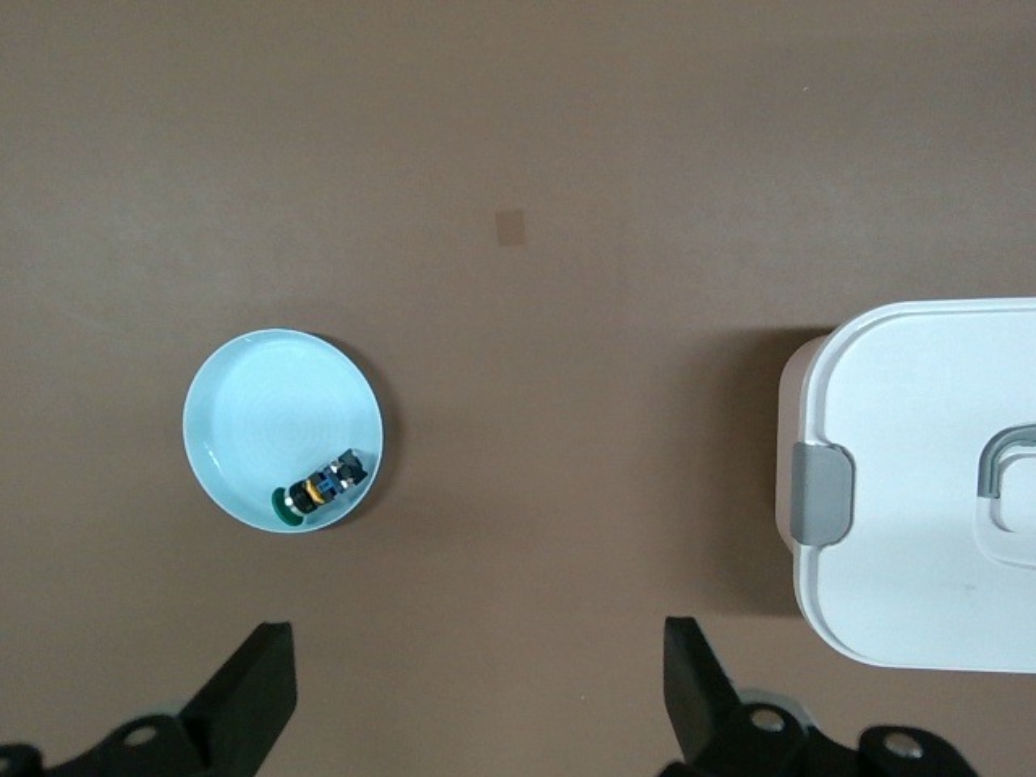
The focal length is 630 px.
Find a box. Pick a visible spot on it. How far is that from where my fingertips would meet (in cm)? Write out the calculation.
Where the fingertips would meet: pixel (483, 632), depth: about 16.4 cm
Box: pixel (921, 484), depth: about 38.4 cm
Ahead = object depth - fingertip depth = 38.4 - 16.4 = 22.0 cm
Right of the fingertips: about 25.6 cm
Down from the fingertips: about -0.7 cm
Total distance = sqrt(ahead^2 + right^2 + down^2) = sqrt(22.0^2 + 25.6^2 + (-0.7)^2) = 33.8 cm
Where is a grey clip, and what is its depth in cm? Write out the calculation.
Position in the image: (821, 491)
Edge pixels: (820, 548), (824, 444)
Apparent size = sqrt((824 - 820)^2 + (548 - 444)^2) = 104 px
Real size: about 6.5 cm
Depth = focal length * real size / apparent size = 630 * 6.5 / 104 = 39.4 cm
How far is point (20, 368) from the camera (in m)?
0.59
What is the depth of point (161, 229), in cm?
56.0
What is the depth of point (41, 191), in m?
0.57
